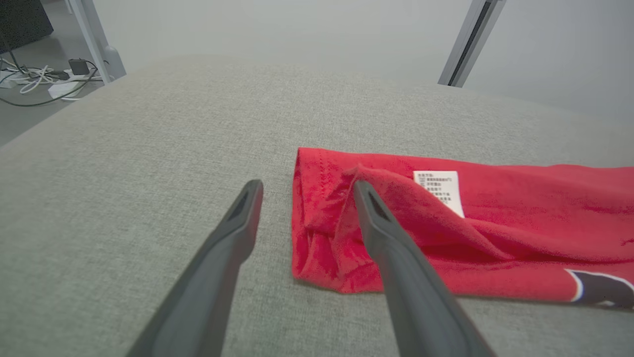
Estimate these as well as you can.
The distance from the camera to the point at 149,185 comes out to 171 millimeters.
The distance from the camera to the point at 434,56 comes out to 617 millimeters.
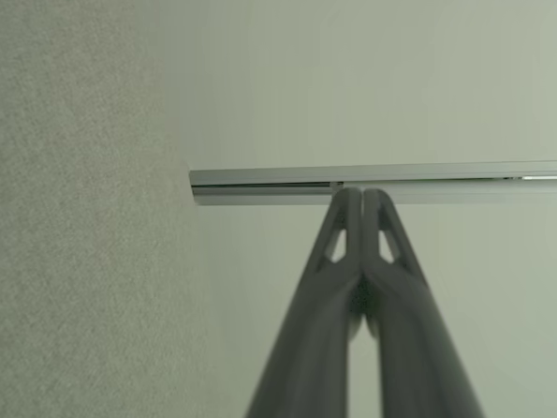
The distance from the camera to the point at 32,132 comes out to 239 millimeters.
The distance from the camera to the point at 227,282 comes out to 872 millimeters.
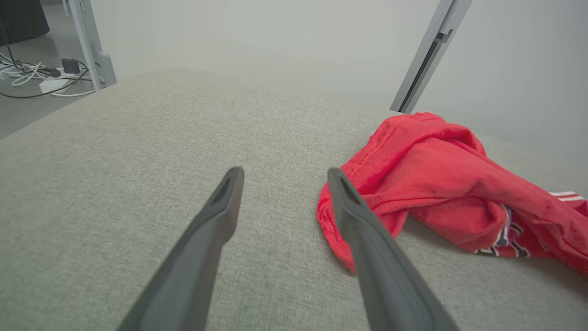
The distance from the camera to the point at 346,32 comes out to 612 millimeters.
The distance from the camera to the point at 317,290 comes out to 145 millimeters.
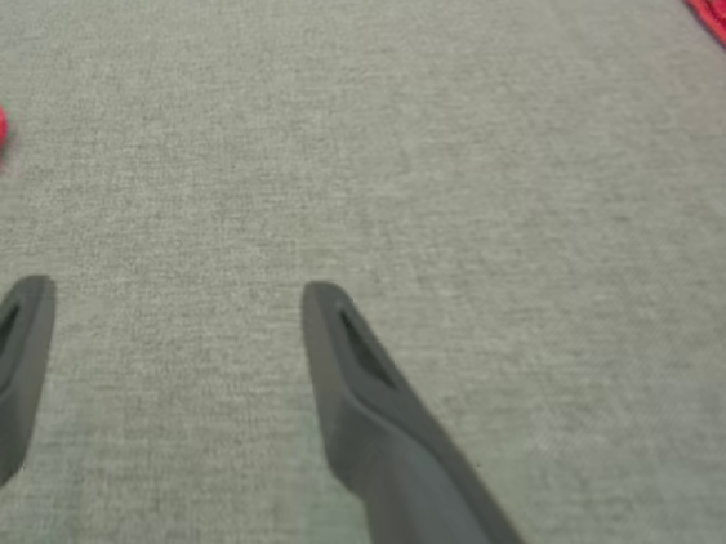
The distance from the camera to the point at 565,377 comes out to 135 millimeters.
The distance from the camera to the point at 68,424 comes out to 116 millimeters.
